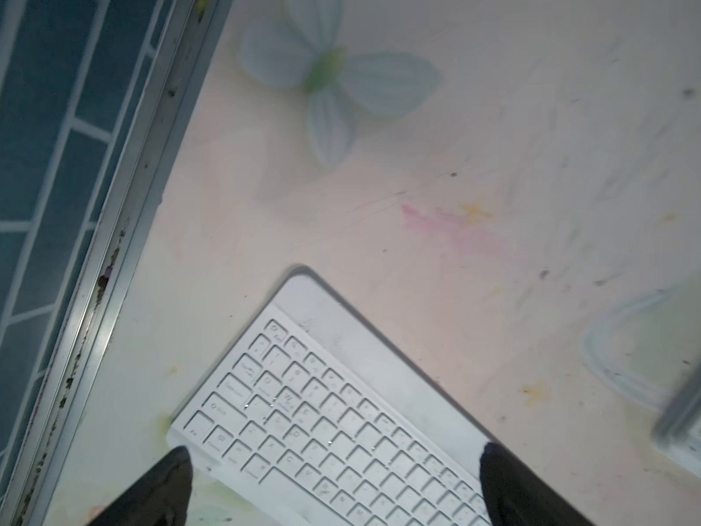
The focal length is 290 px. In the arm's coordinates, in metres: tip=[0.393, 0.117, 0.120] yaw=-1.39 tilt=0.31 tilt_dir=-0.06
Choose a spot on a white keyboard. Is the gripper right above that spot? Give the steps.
White keyboard: at (326, 391)
Spot straight below the gripper: (325, 331)
Offset right in the image: about 0.000 m
Offset up in the image: about -0.041 m
Image right, in the arm's axes = (cos(yaw), sin(yaw)) = (cos(-1.39), sin(-1.39)) = (0.180, -0.984)
Image up, in the arm's axes = (-sin(yaw), cos(yaw)) = (0.984, 0.180)
Move = offset right * image right + offset up * image up = 0.000 * (0.180, -0.984) + (-0.041) * (0.984, 0.180) = (-0.040, -0.007) m
Goal = tip + move = (0.393, 0.117) + (-0.040, -0.007) = (0.353, 0.110) m
Length of the move = sqrt((-0.040)^2 + (-0.007)^2) = 0.041 m
Lined up (within 0.02 m)? 0.041 >= 0.02, so no
